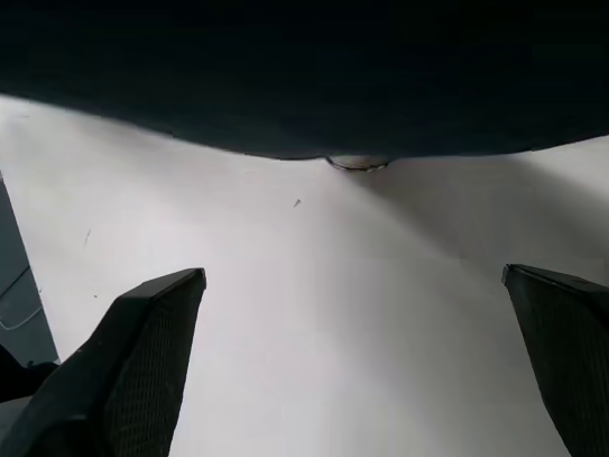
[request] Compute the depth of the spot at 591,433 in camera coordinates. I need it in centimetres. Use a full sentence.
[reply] The spot at 591,433 has a depth from the camera of 6.8 centimetres.
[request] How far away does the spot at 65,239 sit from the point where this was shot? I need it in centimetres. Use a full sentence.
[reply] Seen from the camera, the spot at 65,239 lies at a depth of 31.9 centimetres.
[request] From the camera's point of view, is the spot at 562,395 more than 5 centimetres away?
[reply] Yep
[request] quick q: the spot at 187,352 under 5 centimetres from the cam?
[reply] Nope
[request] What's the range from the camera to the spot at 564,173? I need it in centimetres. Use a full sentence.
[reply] Seen from the camera, the spot at 564,173 lies at a depth of 23.8 centimetres.
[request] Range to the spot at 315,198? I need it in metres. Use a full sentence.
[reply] The camera sees the spot at 315,198 at a depth of 0.275 metres.
